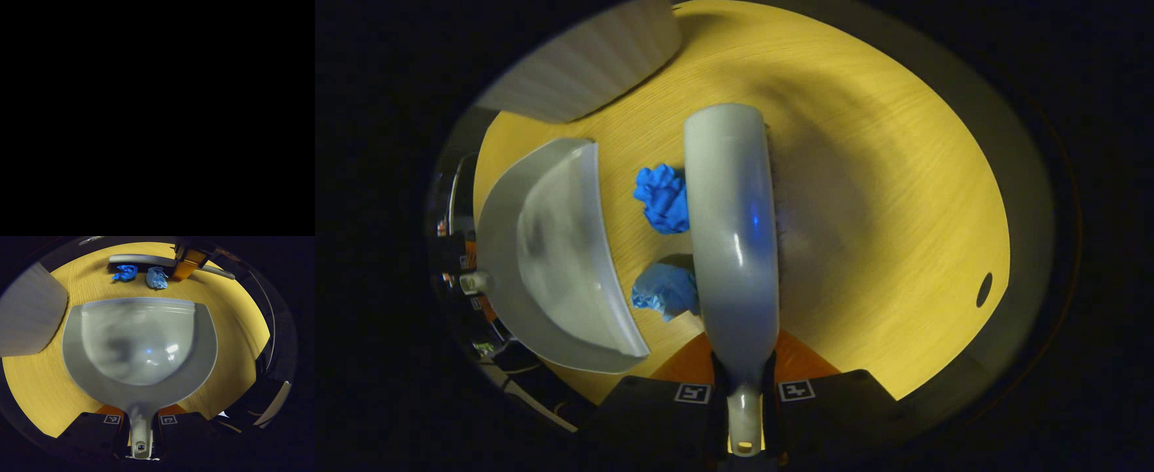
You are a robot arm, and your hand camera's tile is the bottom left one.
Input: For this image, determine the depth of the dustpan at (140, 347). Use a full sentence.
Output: In camera coordinates, the dustpan at (140, 347) has a depth of 0.137 metres.
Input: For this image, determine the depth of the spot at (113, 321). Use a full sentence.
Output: In camera coordinates, the spot at (113, 321) has a depth of 0.126 metres.
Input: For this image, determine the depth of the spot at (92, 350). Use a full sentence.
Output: In camera coordinates, the spot at (92, 350) has a depth of 0.122 metres.
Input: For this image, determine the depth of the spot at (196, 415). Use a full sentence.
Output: In camera coordinates, the spot at (196, 415) has a depth of 0.074 metres.
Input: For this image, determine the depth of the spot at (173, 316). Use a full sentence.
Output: In camera coordinates, the spot at (173, 316) has a depth of 0.140 metres.
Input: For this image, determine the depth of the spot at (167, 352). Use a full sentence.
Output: In camera coordinates, the spot at (167, 352) has a depth of 0.144 metres.
